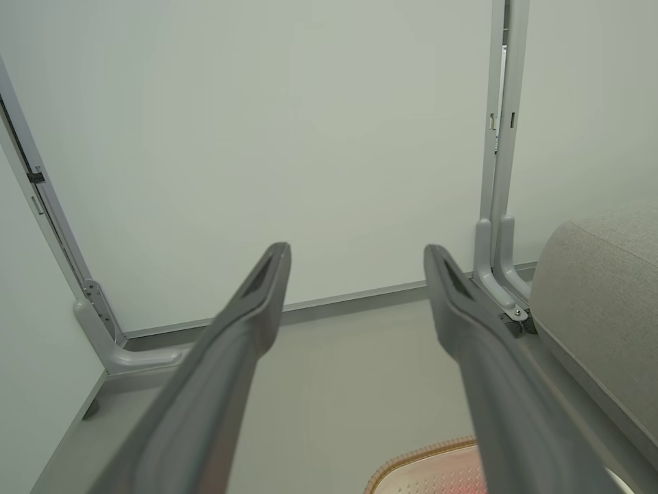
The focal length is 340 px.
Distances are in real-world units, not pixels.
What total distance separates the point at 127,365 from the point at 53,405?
160 millimetres

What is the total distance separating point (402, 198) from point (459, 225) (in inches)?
6.99

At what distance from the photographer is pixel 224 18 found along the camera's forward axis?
60.5 centimetres

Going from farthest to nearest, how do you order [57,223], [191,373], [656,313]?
1. [57,223]
2. [656,313]
3. [191,373]

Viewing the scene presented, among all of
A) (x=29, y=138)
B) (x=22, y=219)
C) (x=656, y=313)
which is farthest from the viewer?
(x=29, y=138)

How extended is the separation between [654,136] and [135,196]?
1.29 metres

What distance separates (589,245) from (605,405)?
0.27m

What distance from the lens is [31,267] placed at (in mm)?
583

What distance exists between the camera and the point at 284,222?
789 mm

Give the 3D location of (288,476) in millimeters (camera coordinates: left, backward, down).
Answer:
(67, -581, 392)

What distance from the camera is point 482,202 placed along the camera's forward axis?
83.1cm

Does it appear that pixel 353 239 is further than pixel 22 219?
Yes

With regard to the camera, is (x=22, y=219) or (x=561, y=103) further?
(x=561, y=103)

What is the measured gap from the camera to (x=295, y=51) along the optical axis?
0.64 m

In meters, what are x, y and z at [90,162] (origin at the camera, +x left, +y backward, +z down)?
(0.477, -0.682, -0.170)

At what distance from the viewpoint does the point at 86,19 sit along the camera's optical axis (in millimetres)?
578

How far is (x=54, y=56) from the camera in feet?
1.96

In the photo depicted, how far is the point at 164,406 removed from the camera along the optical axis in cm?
6.0

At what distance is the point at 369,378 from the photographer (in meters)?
0.74

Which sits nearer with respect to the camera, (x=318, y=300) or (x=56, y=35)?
(x=56, y=35)

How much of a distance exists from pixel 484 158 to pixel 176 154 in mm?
691

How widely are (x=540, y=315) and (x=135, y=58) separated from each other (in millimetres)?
921

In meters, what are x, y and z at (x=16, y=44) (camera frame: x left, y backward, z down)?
(0.557, -0.579, -0.358)
